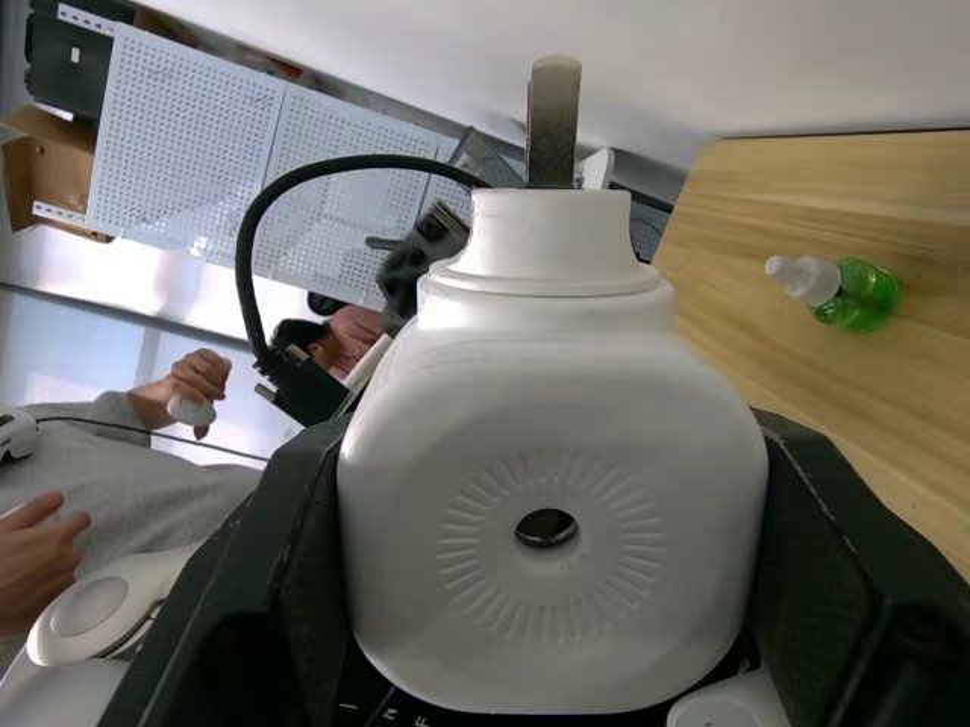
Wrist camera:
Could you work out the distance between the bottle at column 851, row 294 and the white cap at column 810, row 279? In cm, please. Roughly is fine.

Approx. 3 cm

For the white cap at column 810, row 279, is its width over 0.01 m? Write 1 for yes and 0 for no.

1

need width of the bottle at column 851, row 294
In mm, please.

Approx. 39 mm

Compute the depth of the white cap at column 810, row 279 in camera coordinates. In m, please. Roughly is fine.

Approx. 0.35 m

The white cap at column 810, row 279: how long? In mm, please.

Approx. 42 mm

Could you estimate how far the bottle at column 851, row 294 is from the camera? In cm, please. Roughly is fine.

Approx. 35 cm

